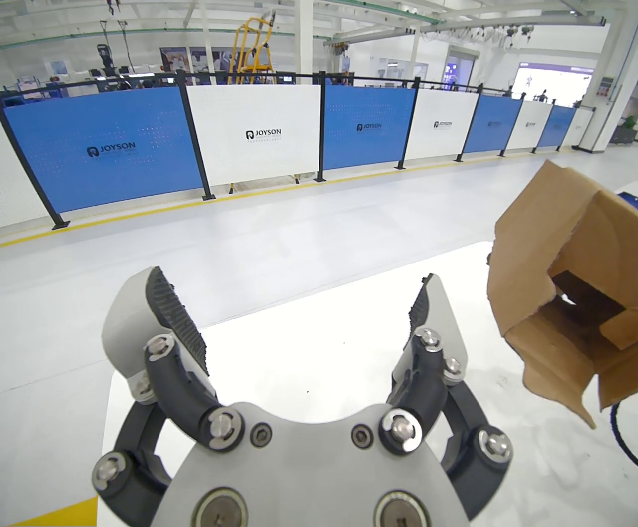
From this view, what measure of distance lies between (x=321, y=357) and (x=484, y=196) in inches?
125.73

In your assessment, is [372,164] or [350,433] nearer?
[350,433]

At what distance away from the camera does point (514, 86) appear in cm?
478.5

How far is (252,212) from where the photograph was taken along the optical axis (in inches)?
90.12

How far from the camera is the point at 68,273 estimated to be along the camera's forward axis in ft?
5.191

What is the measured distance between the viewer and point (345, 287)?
1.771ft

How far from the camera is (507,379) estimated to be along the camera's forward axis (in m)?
0.374

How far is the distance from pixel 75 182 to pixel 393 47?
20.391ft

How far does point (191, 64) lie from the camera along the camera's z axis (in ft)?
12.926

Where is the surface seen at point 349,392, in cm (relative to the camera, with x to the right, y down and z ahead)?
(5.9, 18.8, 36.1)

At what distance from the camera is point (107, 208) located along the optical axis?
7.222ft

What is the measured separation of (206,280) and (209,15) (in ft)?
17.466

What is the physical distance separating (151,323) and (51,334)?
1.796 meters

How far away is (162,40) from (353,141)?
3.800 metres

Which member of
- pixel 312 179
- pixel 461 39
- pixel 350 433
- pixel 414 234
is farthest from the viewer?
pixel 461 39

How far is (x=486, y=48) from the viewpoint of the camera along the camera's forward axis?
488.2 centimetres

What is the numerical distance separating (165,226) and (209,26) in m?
4.407

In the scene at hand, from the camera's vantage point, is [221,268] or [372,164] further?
[372,164]

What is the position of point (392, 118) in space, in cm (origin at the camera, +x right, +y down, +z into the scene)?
(103.2, -191.5, 295.3)

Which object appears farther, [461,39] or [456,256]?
[461,39]

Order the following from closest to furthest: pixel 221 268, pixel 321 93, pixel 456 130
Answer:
1. pixel 221 268
2. pixel 321 93
3. pixel 456 130

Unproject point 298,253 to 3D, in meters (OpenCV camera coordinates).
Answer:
(-0.090, -0.118, 1.774)

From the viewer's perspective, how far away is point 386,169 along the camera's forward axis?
3.391 metres
